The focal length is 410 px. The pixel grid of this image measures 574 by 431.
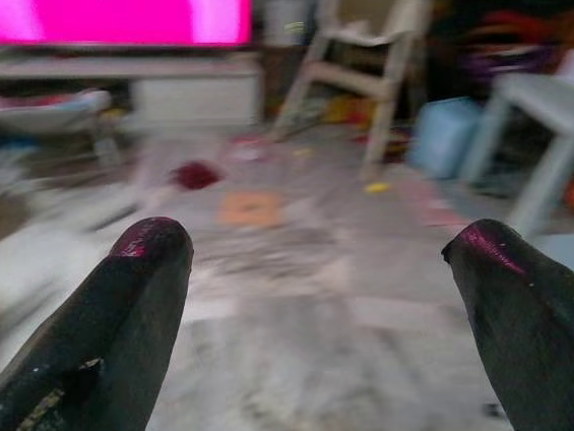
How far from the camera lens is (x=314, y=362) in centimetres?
101.4

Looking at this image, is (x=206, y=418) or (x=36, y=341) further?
(x=206, y=418)

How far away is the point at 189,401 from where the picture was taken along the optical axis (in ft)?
3.020

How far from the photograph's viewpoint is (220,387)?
949 millimetres

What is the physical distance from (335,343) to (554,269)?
104.1 centimetres

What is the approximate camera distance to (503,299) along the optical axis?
8.0 centimetres

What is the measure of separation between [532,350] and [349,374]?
3.265 ft

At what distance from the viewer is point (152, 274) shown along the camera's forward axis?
78 mm

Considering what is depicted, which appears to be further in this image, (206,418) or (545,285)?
(206,418)

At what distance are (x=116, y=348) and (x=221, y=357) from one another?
1.012 metres

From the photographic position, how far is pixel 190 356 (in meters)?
1.009

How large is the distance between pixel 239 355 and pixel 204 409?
0.497 ft

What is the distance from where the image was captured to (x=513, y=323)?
0.076 meters

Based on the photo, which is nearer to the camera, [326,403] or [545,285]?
[545,285]

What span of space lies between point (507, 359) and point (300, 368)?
98.4cm

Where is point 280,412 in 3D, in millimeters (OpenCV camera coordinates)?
(-14, 437, 913)

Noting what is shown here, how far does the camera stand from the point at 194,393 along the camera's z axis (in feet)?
3.062

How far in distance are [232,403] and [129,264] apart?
37.31 inches

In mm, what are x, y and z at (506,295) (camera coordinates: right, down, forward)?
(42, 15, 79)

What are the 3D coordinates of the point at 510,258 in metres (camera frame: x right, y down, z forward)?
(0.044, 0.008, 0.080)

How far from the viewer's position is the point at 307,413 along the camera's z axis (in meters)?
0.913
